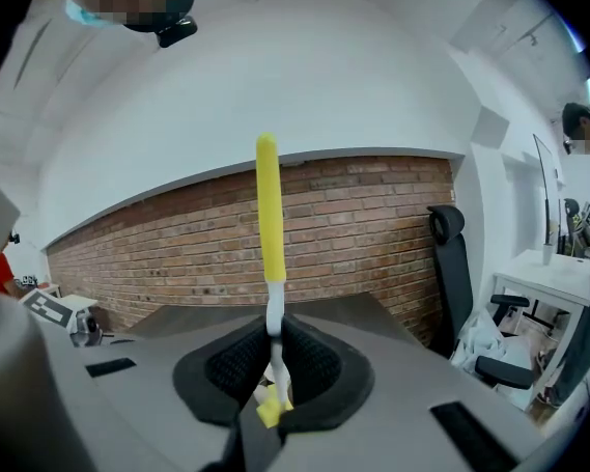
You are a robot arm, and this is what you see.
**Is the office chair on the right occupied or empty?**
No one is sitting in it

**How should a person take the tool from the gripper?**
Take hold of its free end, keep it steady, and let the gripper open before pulling it away.

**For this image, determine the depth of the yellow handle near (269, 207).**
About 3in.

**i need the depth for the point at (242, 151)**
The camera is 23in from the point at (242, 151).

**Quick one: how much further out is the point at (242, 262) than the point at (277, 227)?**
Close to 26in.

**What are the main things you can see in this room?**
There is a gripper holding a stick-like tool, a grey surface, a brick wall, a black office chair, a white desk and parts of people at the edges.

